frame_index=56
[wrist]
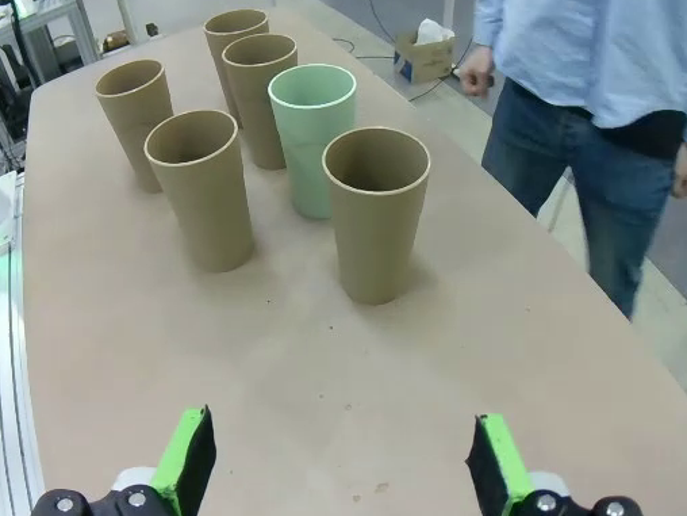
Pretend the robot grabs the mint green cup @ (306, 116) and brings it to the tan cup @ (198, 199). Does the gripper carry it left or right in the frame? left
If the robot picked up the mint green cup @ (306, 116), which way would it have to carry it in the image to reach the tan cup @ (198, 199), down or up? down
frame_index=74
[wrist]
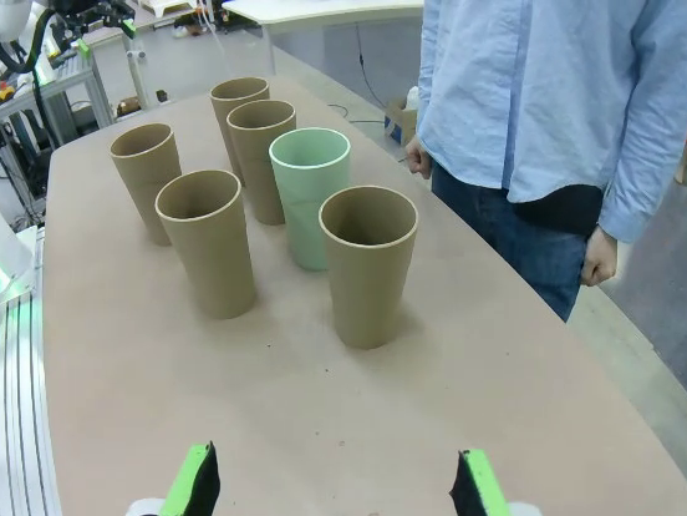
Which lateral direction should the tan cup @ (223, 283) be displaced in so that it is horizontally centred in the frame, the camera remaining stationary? right
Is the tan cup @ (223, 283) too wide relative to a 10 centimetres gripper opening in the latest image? no
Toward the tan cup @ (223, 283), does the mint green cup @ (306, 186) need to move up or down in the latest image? down
